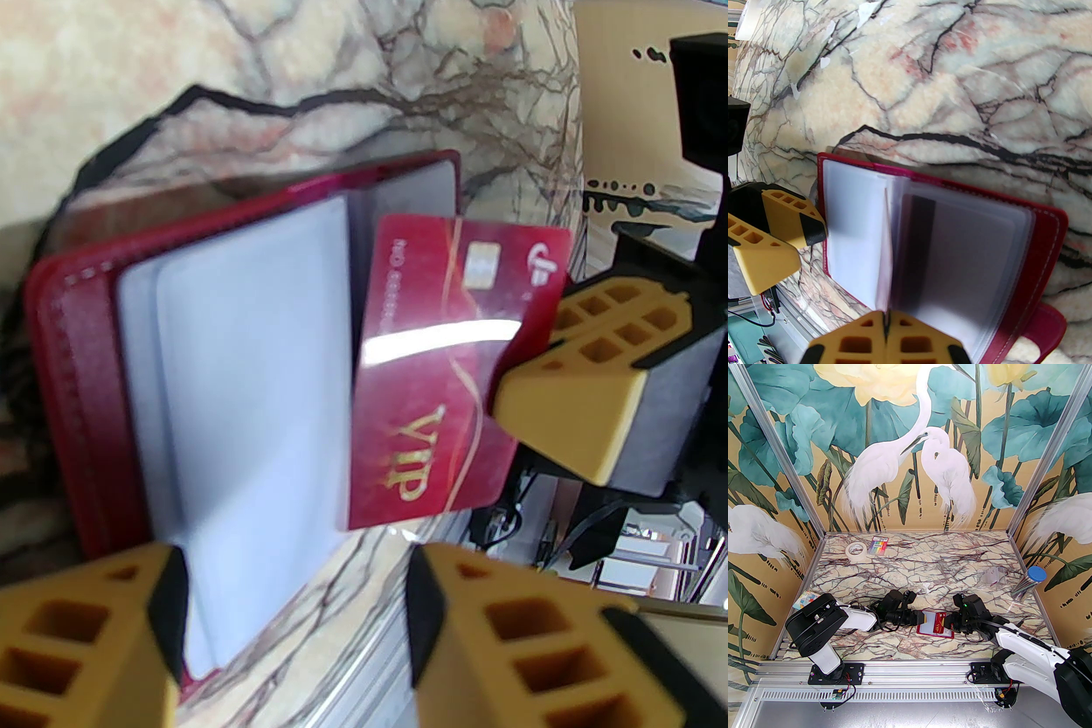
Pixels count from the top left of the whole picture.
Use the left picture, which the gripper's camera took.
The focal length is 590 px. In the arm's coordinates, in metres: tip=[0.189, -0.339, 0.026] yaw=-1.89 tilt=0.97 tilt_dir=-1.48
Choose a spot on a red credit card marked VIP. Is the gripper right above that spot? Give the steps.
Red credit card marked VIP: pixel (437, 374)
Spot straight below the gripper: (214, 527)
Gap right in the image ≈ 0.061 m
Gap up in the image ≈ 0.017 m
Image right, in the arm's axes = (cos(yaw), sin(yaw)) = (cos(-1.89), sin(-1.89)) = (-0.314, -0.949)
Image up, in the arm's axes = (-sin(yaw), cos(yaw)) = (0.949, -0.314)
Move = gap right × image right + gap up × image up = 0.061 × (-0.314, -0.949) + 0.017 × (0.949, -0.314) = (-0.003, -0.063) m
Goal = tip + move = (0.189, -0.339) + (-0.003, -0.063) = (0.186, -0.402) m
Distance to move = √((-0.003)² + (-0.063)²) = 0.063 m
Lined up (within 0.02 m)? 0.063 ≥ 0.02, so no
